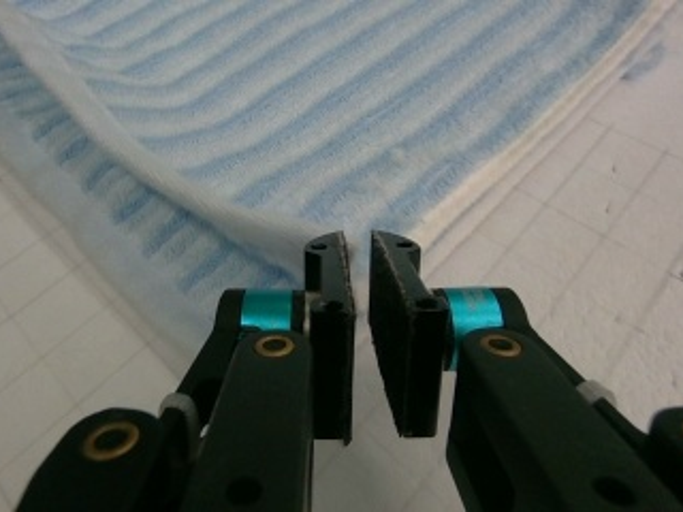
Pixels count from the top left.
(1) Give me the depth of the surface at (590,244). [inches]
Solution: 5.8 inches
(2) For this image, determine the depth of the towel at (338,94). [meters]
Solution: 0.186 meters
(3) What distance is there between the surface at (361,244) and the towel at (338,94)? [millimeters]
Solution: 78 millimeters
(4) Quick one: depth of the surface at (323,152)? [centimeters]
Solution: 16.8 centimeters
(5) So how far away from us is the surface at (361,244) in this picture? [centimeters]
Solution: 13.7 centimeters
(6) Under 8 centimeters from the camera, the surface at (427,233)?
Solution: No
